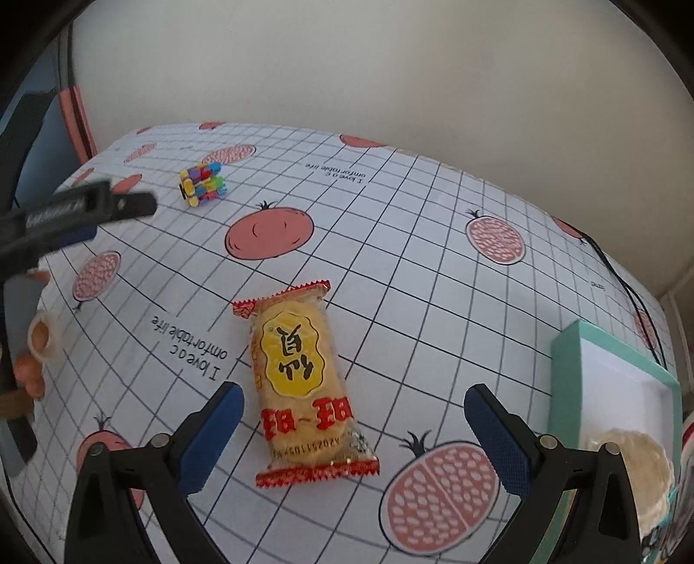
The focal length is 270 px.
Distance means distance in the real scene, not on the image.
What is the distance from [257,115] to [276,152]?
244 mm

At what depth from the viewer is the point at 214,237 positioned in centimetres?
19.2

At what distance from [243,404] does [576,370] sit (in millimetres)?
187

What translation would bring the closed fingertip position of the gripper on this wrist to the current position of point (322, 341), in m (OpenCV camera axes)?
(-0.015, -0.020, -0.006)

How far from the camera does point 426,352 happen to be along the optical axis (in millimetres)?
152

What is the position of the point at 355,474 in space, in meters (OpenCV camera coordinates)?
(0.002, 0.075, 0.102)

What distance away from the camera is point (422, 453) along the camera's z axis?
4.72 inches

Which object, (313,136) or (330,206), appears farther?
(313,136)

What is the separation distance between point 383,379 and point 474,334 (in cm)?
6.9

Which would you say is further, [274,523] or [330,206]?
[330,206]

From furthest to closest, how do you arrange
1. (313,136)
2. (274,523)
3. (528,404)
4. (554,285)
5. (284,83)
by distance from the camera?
(284,83) > (313,136) > (554,285) > (528,404) > (274,523)

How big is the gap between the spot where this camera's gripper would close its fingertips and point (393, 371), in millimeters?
27

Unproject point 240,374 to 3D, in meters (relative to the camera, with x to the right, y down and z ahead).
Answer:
(-0.062, 0.038, 0.136)

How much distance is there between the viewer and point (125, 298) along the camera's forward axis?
154mm

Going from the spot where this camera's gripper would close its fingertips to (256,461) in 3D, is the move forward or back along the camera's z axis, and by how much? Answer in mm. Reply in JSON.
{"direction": "back", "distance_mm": 18}

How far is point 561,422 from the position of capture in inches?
4.48

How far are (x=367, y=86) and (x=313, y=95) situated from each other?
0.10 meters

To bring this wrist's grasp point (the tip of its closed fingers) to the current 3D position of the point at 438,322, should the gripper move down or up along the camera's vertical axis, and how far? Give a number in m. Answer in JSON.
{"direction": "up", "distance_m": 0.026}

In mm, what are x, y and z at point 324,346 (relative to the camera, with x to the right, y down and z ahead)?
(-13, 19, 122)

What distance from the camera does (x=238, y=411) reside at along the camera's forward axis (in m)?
0.10

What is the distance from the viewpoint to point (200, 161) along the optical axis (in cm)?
26.9

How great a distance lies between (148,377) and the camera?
126 millimetres

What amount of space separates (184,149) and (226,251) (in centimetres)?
27.8

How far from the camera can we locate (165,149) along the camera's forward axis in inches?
11.96

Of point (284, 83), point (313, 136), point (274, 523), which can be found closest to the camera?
point (274, 523)

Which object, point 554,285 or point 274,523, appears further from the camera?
point 554,285

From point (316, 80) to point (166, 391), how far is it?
1.517 ft
